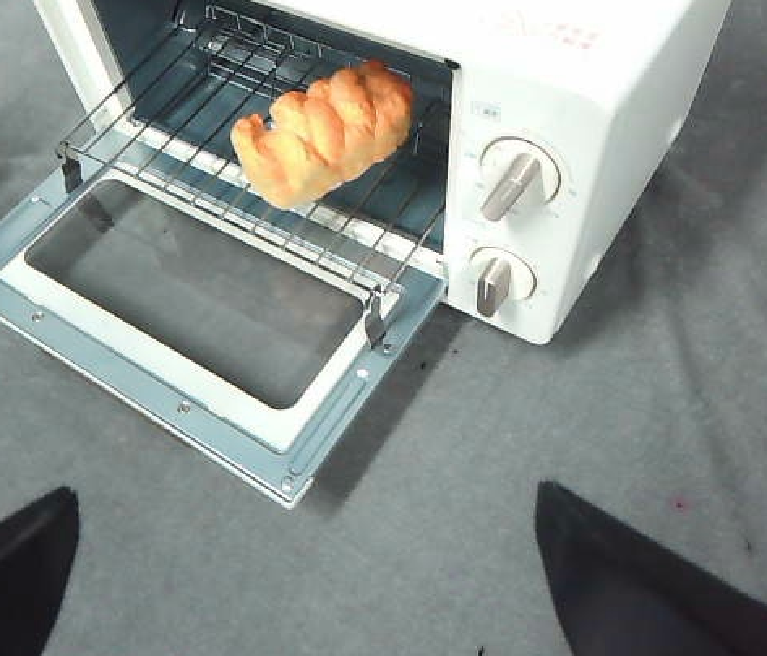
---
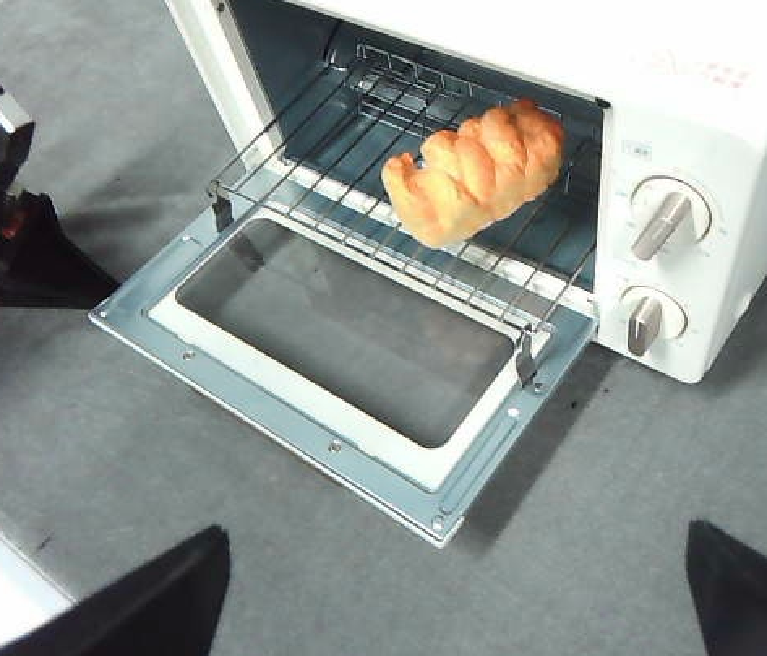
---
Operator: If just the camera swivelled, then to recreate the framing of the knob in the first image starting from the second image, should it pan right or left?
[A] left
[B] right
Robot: B
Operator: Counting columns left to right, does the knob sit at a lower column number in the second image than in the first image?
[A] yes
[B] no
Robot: B
